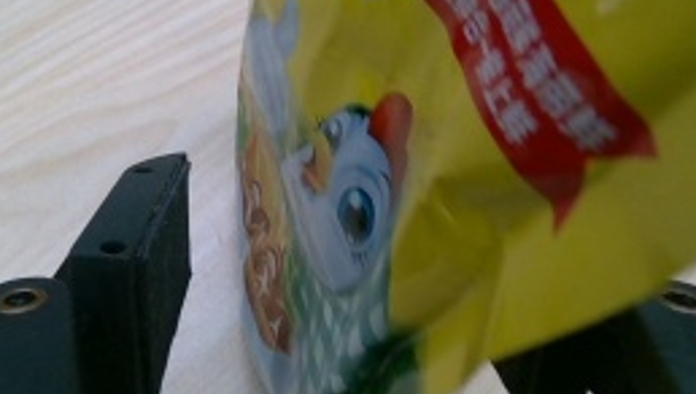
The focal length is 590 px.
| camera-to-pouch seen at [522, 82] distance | 5.7 cm |
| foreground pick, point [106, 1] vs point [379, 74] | Point [379, 74] |
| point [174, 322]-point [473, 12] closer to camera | Point [473, 12] |
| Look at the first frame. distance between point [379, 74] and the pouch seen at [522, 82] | 3.2 cm |
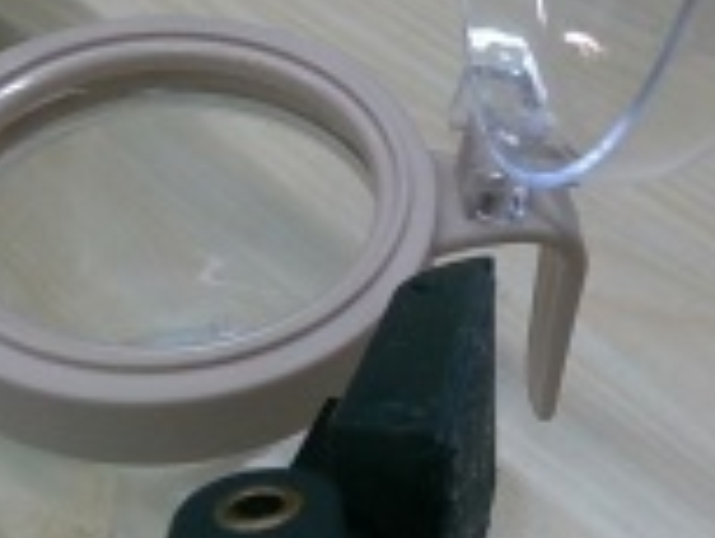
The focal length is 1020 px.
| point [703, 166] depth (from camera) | 30.9 cm |
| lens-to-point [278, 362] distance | 14.1 cm |
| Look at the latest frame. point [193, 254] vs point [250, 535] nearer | Point [250, 535] |
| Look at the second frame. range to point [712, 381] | 25.6 cm |
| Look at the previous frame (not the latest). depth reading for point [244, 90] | 14.9 cm |
